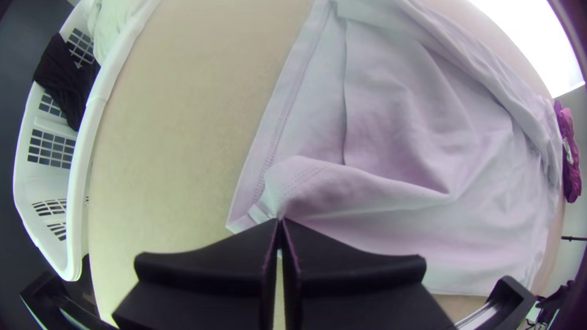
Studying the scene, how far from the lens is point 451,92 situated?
14.3 centimetres

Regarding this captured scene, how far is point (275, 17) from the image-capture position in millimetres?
166

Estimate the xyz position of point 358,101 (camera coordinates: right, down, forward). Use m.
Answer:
(0.063, -0.054, 0.154)

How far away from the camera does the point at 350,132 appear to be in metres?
0.151

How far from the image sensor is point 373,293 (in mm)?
40

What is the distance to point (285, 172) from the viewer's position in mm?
135

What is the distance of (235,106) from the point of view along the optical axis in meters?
0.157

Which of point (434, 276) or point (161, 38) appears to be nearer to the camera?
point (434, 276)

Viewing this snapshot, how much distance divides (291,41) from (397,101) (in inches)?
4.14

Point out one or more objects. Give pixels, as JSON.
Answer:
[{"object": "hem", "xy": [273, 190]}]

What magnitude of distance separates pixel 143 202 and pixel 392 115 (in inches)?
8.58

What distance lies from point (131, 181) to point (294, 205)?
0.464ft

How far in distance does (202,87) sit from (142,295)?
161 millimetres

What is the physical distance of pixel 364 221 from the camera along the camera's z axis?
0.448 ft

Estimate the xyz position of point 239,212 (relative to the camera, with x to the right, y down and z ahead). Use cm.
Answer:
(-2.8, 3.2, 14.9)

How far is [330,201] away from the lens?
129mm
